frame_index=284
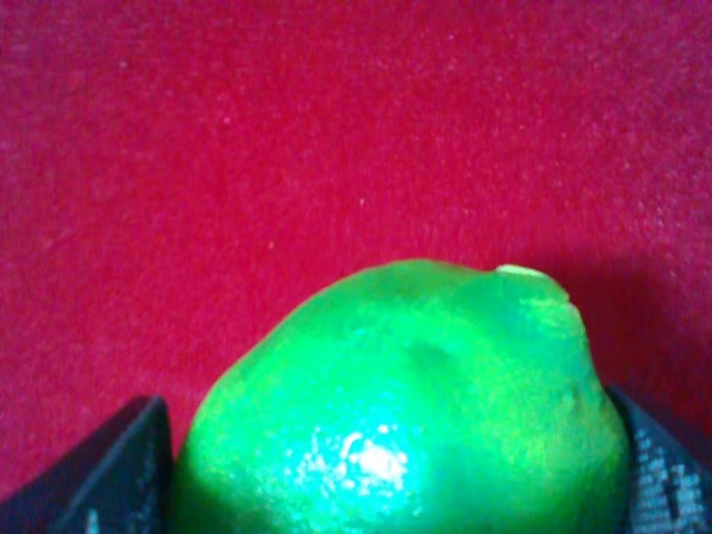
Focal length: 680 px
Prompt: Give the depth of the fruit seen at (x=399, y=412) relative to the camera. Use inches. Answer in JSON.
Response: {"value_in": 3.2}

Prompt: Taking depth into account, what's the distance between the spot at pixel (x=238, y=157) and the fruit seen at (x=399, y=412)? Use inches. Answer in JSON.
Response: {"value_in": 4.8}

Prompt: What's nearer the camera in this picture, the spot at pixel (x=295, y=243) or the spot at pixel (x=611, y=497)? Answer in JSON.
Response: {"value": "spot at pixel (x=611, y=497)"}

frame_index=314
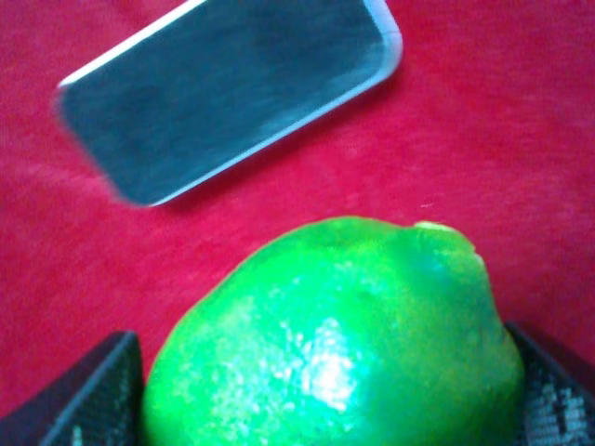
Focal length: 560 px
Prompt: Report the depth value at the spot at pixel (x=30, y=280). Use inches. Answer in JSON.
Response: {"value_in": 10.5}

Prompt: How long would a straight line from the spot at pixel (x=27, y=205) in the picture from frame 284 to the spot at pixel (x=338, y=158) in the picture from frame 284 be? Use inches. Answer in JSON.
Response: {"value_in": 3.5}

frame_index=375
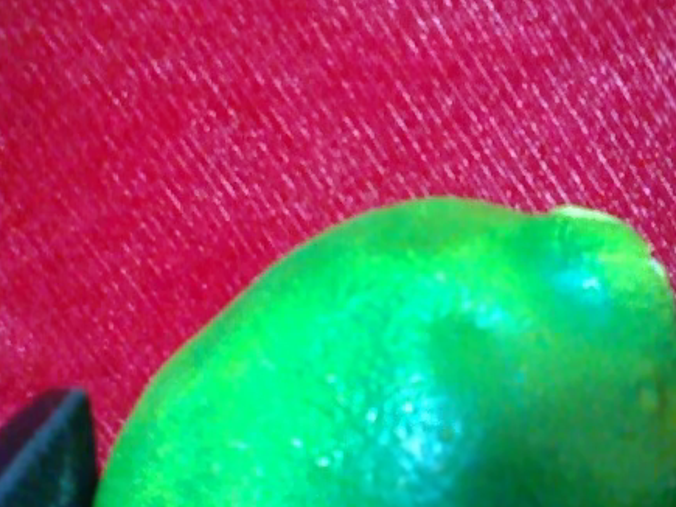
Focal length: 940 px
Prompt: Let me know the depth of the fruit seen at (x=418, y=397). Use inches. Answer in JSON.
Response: {"value_in": 3.2}

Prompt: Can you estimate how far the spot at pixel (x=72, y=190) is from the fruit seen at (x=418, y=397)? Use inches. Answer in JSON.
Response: {"value_in": 3.3}

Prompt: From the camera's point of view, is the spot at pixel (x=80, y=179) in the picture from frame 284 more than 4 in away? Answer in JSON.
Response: {"value": true}

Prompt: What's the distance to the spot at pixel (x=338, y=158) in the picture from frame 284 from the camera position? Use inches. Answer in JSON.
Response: {"value_in": 7.3}

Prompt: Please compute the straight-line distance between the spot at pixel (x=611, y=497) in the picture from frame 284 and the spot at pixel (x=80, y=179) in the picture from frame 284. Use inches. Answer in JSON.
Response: {"value_in": 6.2}

